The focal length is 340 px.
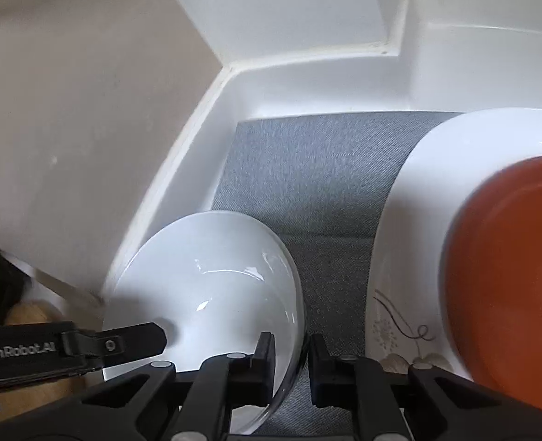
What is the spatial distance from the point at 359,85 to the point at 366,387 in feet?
0.76

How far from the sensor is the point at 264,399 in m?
0.09

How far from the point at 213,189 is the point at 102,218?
94 mm

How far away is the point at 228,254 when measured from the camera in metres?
0.17

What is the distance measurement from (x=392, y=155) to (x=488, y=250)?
9.2 centimetres

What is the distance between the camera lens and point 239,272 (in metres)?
0.18

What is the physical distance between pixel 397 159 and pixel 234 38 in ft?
0.53

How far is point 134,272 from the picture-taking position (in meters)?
0.18

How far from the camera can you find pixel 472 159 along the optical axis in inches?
6.65

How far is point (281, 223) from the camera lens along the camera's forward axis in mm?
231

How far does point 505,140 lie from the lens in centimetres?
16.2

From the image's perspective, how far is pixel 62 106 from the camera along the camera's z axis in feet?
0.57

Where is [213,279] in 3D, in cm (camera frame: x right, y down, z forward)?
(-3.0, 3.0, 18.0)

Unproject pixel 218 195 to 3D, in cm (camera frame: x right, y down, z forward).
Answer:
(-4.0, -1.9, 26.7)

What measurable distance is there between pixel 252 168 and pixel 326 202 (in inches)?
2.79

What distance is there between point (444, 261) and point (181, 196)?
7.27 inches

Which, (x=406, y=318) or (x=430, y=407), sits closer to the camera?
(x=430, y=407)

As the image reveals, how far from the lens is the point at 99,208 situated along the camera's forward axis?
0.21 meters

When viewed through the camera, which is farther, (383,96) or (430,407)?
(383,96)

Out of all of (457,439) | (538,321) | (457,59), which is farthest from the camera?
(457,59)

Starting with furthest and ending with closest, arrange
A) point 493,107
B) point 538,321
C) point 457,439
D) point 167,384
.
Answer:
1. point 493,107
2. point 538,321
3. point 167,384
4. point 457,439

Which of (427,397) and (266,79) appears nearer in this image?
(427,397)

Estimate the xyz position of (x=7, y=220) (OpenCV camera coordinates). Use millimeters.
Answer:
(-149, -5, 154)
